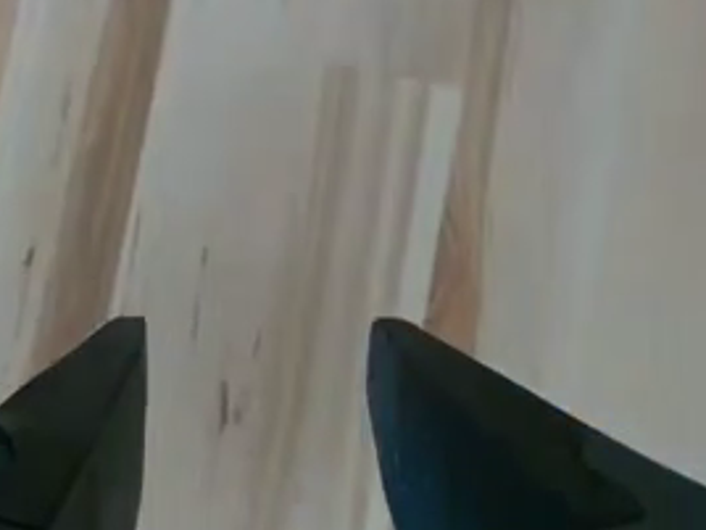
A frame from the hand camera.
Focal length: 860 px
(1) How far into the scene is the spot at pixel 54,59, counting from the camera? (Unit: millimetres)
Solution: The depth of the spot at pixel 54,59 is 233mm.
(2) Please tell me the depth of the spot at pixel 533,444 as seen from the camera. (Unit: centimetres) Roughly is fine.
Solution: The camera sees the spot at pixel 533,444 at a depth of 8cm.
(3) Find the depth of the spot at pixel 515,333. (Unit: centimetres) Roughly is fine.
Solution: The depth of the spot at pixel 515,333 is 25cm.
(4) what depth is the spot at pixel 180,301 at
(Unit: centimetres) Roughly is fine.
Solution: The depth of the spot at pixel 180,301 is 24cm.
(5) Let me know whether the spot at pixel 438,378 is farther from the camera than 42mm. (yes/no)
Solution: Yes.
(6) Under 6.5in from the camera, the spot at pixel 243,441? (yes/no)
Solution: No.
